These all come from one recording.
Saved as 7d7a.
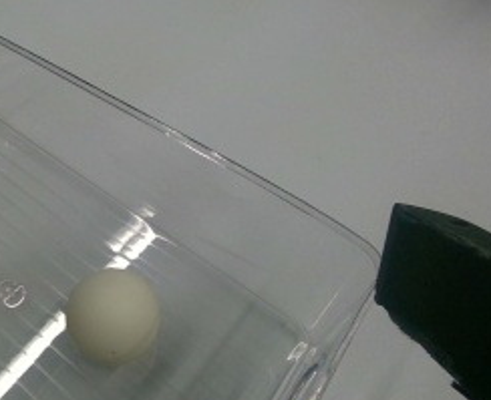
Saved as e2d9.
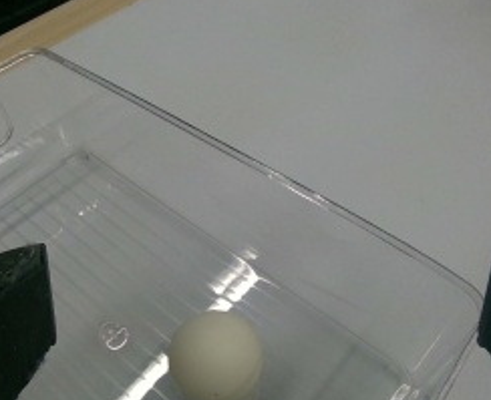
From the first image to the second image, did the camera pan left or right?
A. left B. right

A.

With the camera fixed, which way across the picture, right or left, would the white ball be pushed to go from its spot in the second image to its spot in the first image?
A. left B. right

A.

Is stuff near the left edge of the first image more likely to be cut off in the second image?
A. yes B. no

B.

